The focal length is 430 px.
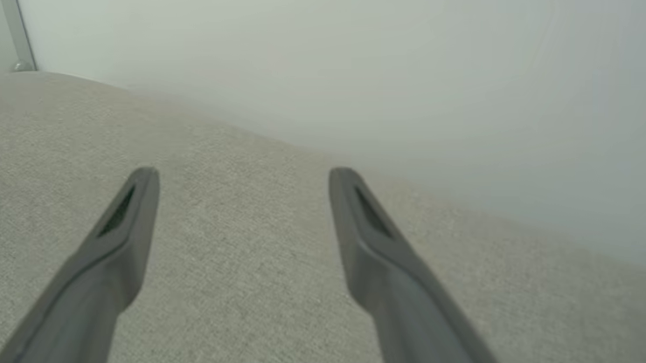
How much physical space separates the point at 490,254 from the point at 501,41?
0.236m

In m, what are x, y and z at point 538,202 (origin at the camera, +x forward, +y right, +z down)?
(0.514, 0.229, 0.021)

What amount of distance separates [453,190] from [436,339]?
19.52 inches

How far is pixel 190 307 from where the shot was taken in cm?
23.2

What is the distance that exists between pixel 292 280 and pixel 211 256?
0.173 ft

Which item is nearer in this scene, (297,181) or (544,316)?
(544,316)

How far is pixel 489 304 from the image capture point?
27.0 cm

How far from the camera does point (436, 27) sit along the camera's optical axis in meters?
0.463

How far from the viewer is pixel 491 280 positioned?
0.950 feet

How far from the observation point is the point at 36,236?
0.255 metres

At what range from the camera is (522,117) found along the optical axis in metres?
0.475

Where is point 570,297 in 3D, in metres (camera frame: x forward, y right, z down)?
(0.290, 0.146, 0.070)

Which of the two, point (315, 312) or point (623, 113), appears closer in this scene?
point (315, 312)

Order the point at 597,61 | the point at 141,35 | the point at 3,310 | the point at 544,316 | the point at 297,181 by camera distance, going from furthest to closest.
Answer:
the point at 141,35 > the point at 597,61 > the point at 297,181 > the point at 544,316 > the point at 3,310

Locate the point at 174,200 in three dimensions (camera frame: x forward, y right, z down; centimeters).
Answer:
(30.4, -10.9, 1.4)

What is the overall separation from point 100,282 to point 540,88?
1.542ft

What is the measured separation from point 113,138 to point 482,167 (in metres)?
0.399

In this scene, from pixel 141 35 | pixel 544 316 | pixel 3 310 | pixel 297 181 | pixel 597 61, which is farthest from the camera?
pixel 141 35

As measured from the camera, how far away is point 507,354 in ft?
0.795

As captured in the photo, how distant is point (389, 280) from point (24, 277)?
24.2 cm

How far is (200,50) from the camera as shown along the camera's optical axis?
1.995 ft

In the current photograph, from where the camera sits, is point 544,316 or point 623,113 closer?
point 544,316

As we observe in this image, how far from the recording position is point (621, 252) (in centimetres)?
50.4
